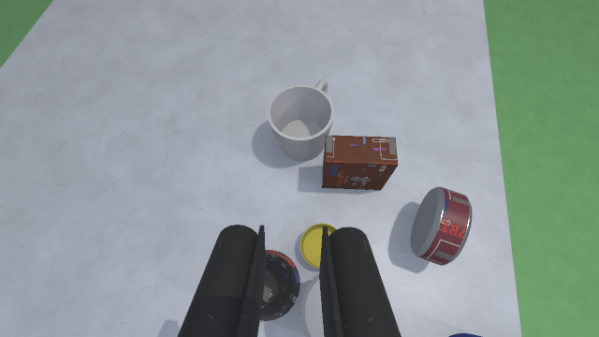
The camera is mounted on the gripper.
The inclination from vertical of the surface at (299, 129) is 90°.
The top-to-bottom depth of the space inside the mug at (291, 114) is 6.7 centimetres.
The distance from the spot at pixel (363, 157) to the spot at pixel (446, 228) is 11.1 centimetres.
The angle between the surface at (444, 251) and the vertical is 35°.
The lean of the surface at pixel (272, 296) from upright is 90°.
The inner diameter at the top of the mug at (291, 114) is 7.7 centimetres.
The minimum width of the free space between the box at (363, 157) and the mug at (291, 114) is 0.8 centimetres.
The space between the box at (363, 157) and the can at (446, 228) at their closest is 5.0 centimetres.
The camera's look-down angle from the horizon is 66°.
